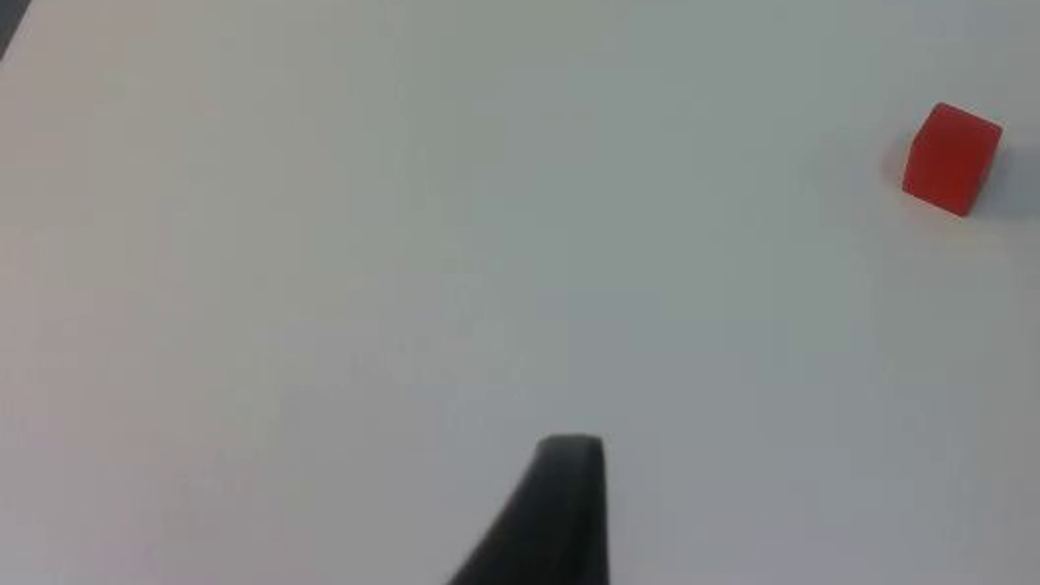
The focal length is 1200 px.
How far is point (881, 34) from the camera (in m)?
0.567
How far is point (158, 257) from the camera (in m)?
0.490
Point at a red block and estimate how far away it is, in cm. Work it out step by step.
Location: (954, 160)
Edge pixels: (932, 203), (969, 112)
Apparent span = √((969 - 932)² + (203 - 112)²) = 98 px
True span ≈ 4.0 cm
Distance = focal length · true span / apparent span = 1200 · 4.0 / 98 = 49.0 cm
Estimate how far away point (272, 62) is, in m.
0.559
